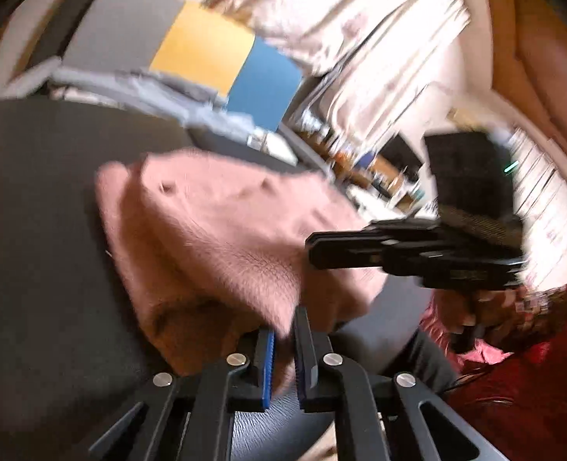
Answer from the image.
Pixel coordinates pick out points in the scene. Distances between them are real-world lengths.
[request] Measure point x=437, y=357 to point x=380, y=249, straight line.
[reply] 44.3 centimetres
[request] Could you tell me how far apart point x=481, y=203 and point x=352, y=255 really are?
[reply] 9.8 centimetres
[request] Point x=437, y=357 is less than 20 centimetres from camera, true?
[reply] no
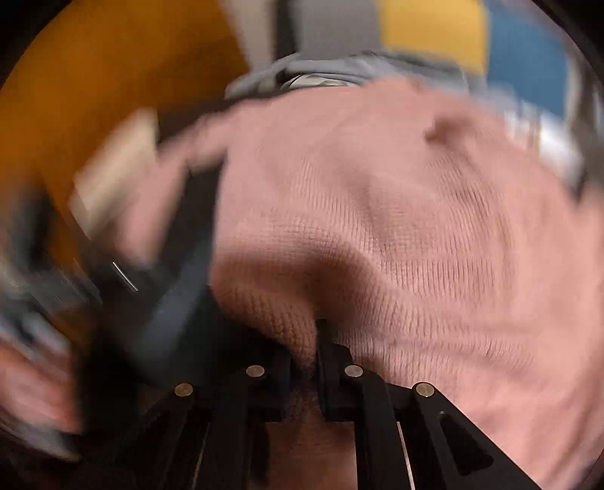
[request] Measure point x=257, y=65 to point x=348, y=397, straight line.
[reply] 168.9 centimetres
[request] Could you tell me how far apart point x=319, y=72 and point x=361, y=380 really are?
[reply] 90.0 centimetres
[request] Point x=263, y=84 is less than 130 centimetres from camera, true?
[reply] yes
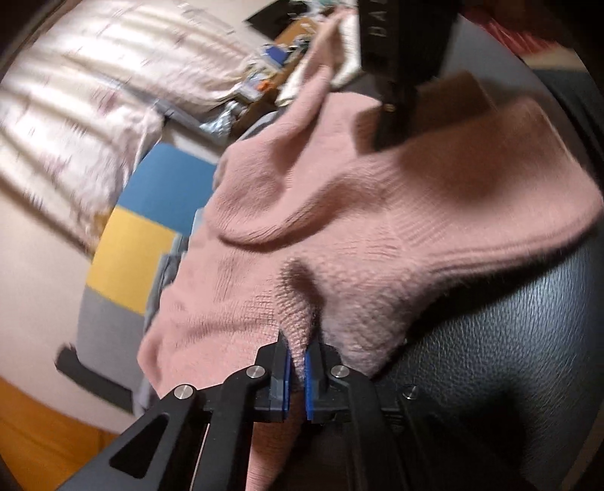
[request] Measure point x=319, y=209 to point x=129, y=192, straight line.
[reply] 103.4 centimetres
[request] Could you tell me how far apart point x=456, y=209 and point x=159, y=267 really are?
[reply] 87.2 centimetres
[request] Point x=456, y=209 is less than 5 centimetres from camera, true?
[reply] no
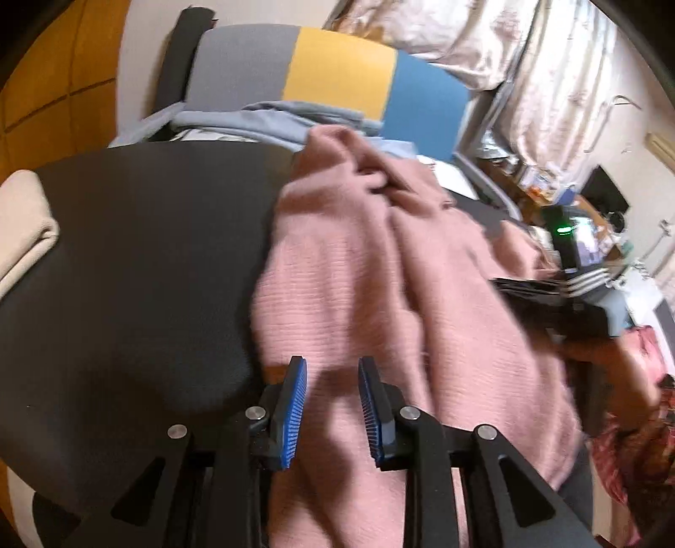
[request] Measure point x=267, y=284 to point x=361, y=116, straight line.
[reply] 80.6 centimetres
[request] Could you tell me how far apart point x=185, y=193 and point x=290, y=490 really are?
[reply] 33.3 centimetres
[request] Point x=361, y=116 is less than 30 centimetres from camera, true?
[reply] no
